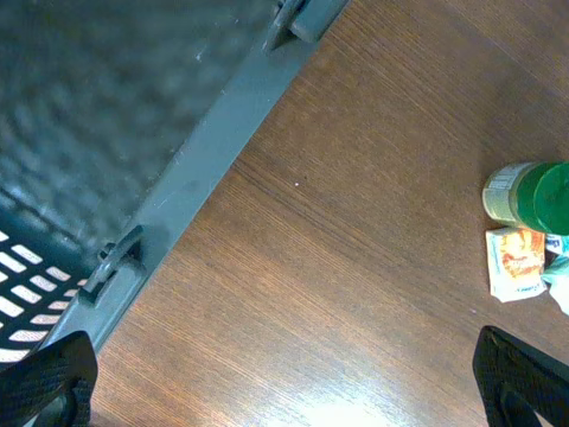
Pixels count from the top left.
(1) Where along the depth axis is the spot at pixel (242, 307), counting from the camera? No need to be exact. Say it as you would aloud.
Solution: four hundred eighteen millimetres
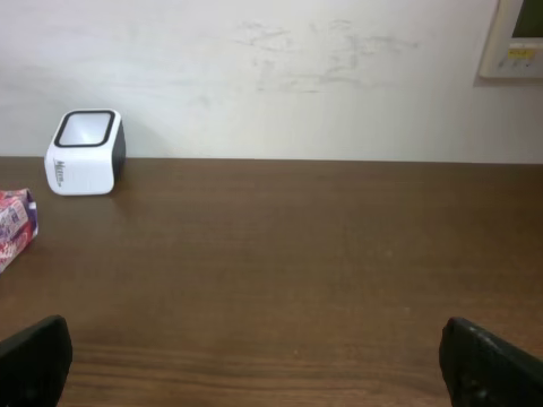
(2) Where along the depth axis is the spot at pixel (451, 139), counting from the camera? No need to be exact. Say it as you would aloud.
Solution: six hundred twenty-eight millimetres
